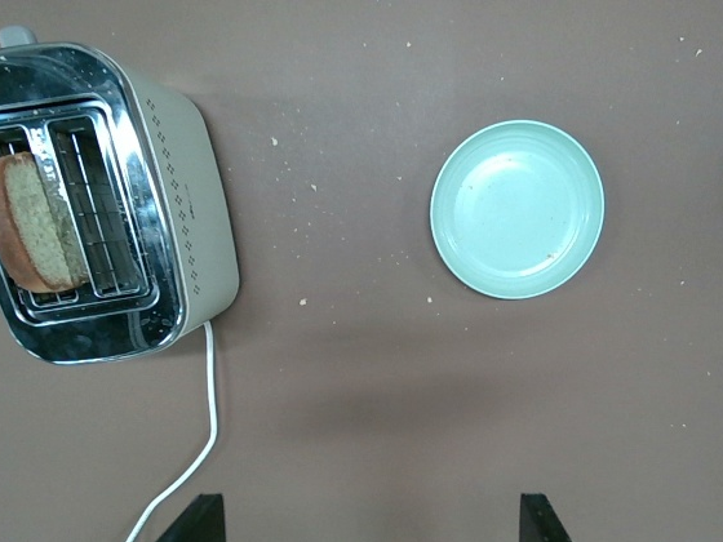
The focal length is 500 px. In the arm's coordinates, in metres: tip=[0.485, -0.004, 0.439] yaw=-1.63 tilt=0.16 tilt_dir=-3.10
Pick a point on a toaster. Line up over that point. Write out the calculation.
Toaster: pixel (119, 145)
Spot straight below the gripper: (390, 277)
Offset right in the picture ≈ -0.203 m
Offset up in the picture ≈ 0.139 m
Picture right, in the arm's axes = (cos(yaw), sin(yaw)) = (cos(-1.63), sin(-1.63)) = (-0.059, -0.998)
Picture up, in the arm's axes = (-sin(yaw), cos(yaw)) = (0.998, -0.059)
Move = offset right × picture right + offset up × picture up = -0.203 × (-0.059, -0.998) + 0.139 × (0.998, -0.059) = (0.151, 0.194) m
New position = tip + move = (0.485, -0.004) + (0.151, 0.194) = (0.636, 0.190) m
Distance to move = √(0.151² + 0.194²) = 0.246 m
Already lined up (within 0.02 m)? 0.246 ≥ 0.02, so no
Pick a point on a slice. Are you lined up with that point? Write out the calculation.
Slice: pixel (35, 239)
Spot straight below the gripper: (390, 277)
Offset right in the picture ≈ -0.256 m
Offset up in the picture ≈ 0.071 m
Picture right, in the arm's axes = (cos(yaw), sin(yaw)) = (cos(-1.63), sin(-1.63)) = (-0.059, -0.998)
Picture up, in the arm's axes = (-sin(yaw), cos(yaw)) = (0.998, -0.059)
Move = offset right × picture right + offset up × picture up = -0.256 × (-0.059, -0.998) + 0.071 × (0.998, -0.059) = (0.086, 0.251) m
New position = tip + move = (0.485, -0.004) + (0.086, 0.251) = (0.571, 0.247) m
Distance to move = √(0.086² + 0.251²) = 0.265 m
Lined up (within 0.02 m)? 0.265 ≥ 0.02, so no
